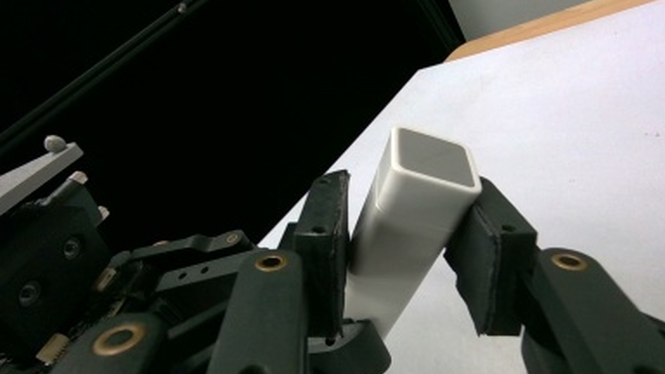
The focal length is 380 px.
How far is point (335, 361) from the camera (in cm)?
9.9
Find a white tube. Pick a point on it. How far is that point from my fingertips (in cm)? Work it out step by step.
Where the fingertips would meet: pixel (396, 198), depth ≈ 11.2 cm
White tube: pixel (426, 187), depth ≈ 8.1 cm
Ahead = object depth - fingertip depth = 8.1 - 11.2 = -3.1 cm
Right of the fingertips ≈ 0.4 cm
Down from the fingertips ≈ -0.4 cm
Distance = sqrt(ahead^2 + right^2 + down^2) = sqrt((-3.1)^2 + 0.4^2 + (-0.4)^2) = 3.2 cm
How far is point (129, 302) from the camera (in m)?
0.140
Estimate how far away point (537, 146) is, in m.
0.282
